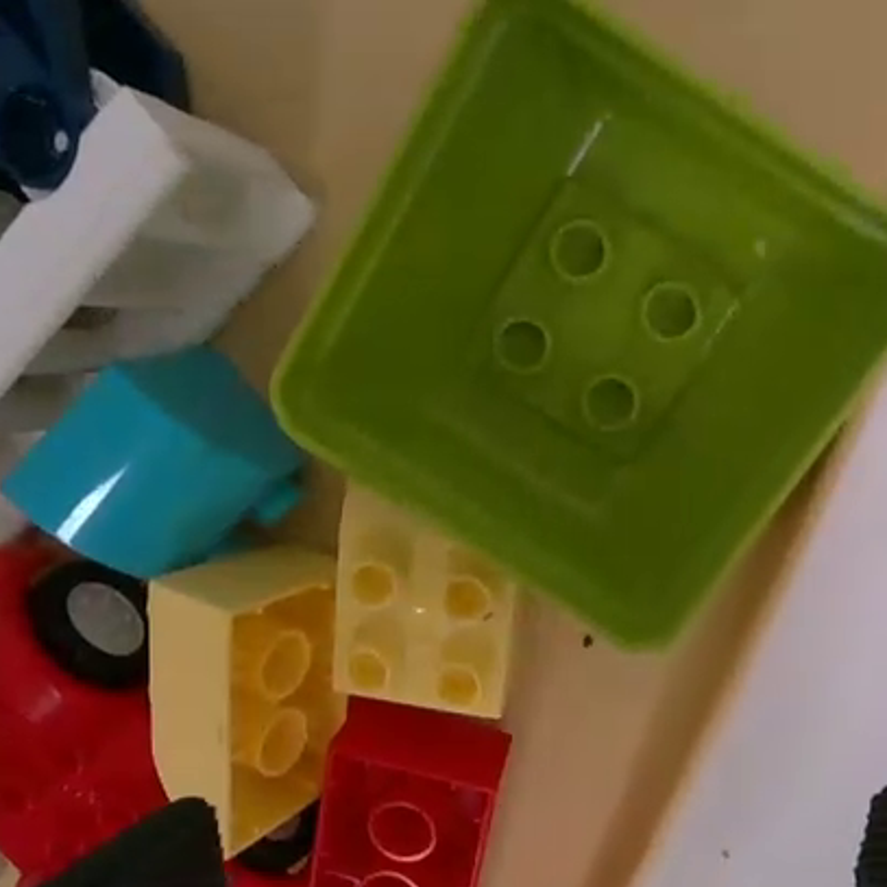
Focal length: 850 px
Straight-line range from the fingertips to the tray seen at column 609, row 772: eighty-six millimetres.
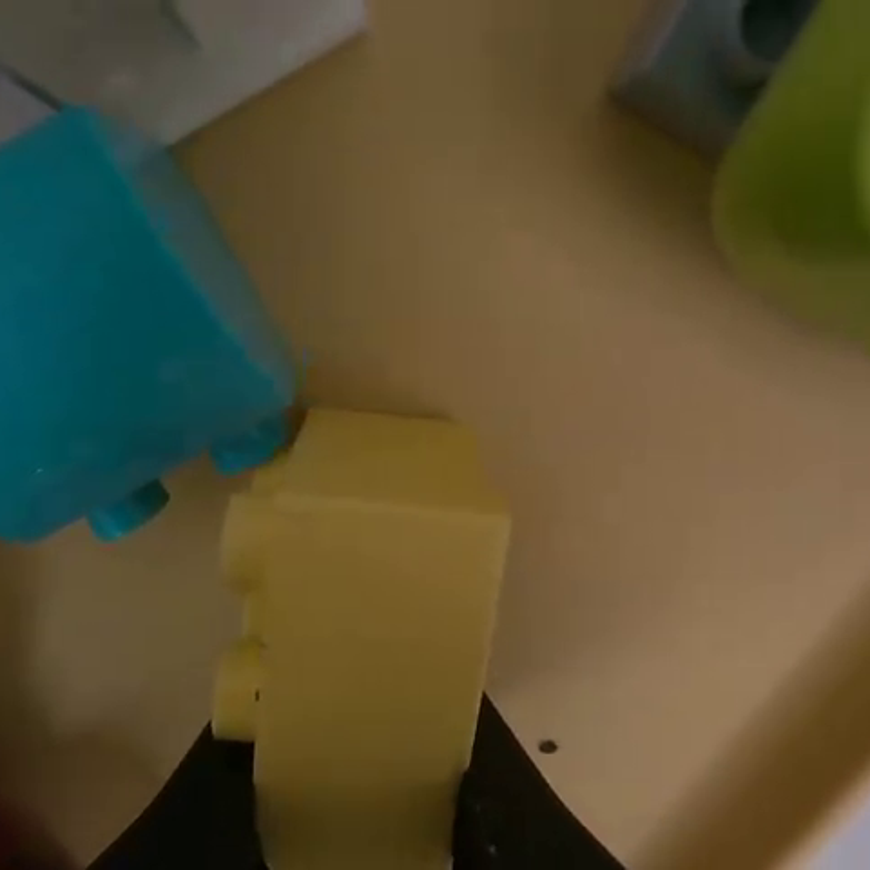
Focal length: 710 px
Straight-line range from the fingertips to the yellow block seen at column 376, row 635: forty millimetres.
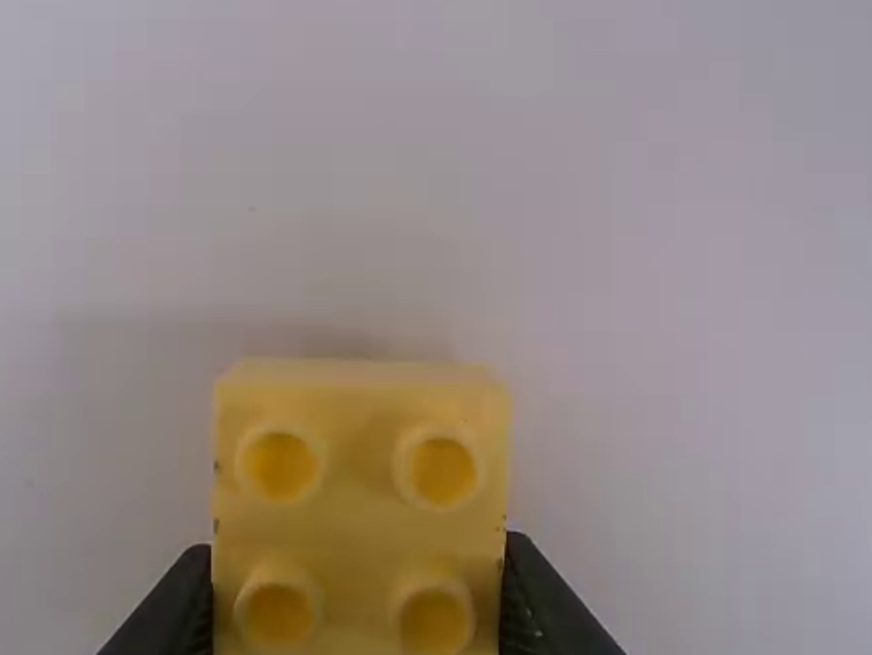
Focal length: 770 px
Straight-line range from the fingertips to the yellow four-stud block seen at column 360, row 544: seventeen millimetres.
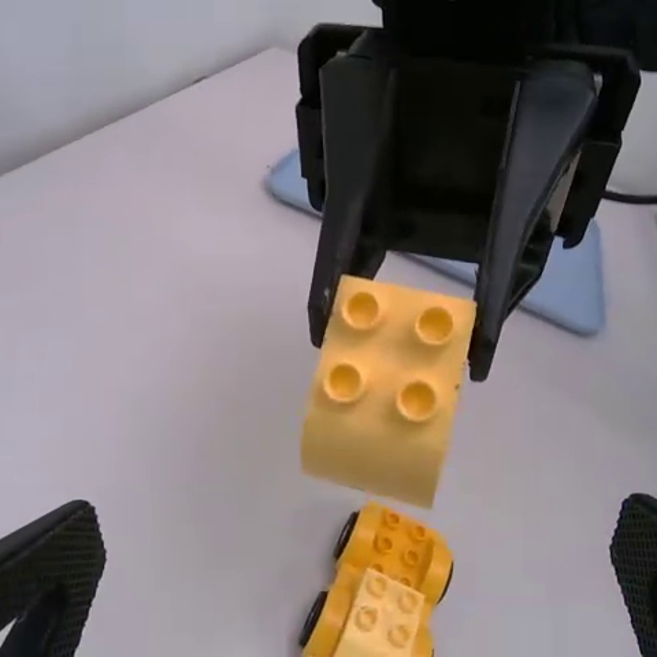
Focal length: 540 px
Straight-line range from the fingertips to the yellow block: thirty millimetres.
